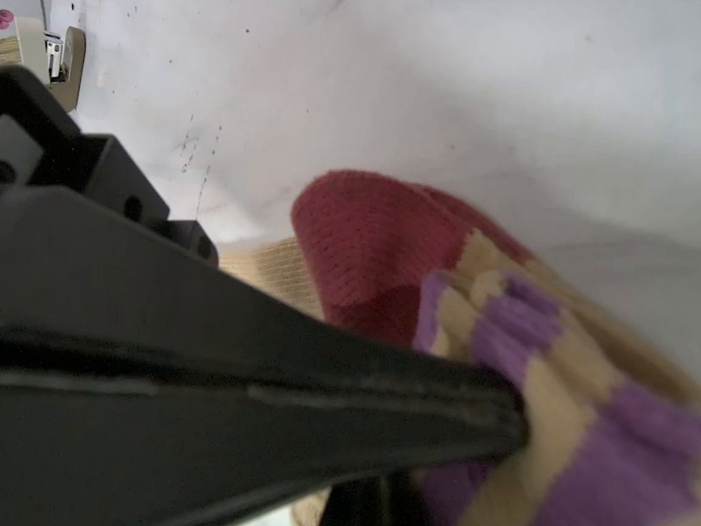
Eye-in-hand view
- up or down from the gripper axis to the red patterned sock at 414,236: up
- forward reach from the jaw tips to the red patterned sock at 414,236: 2.2cm
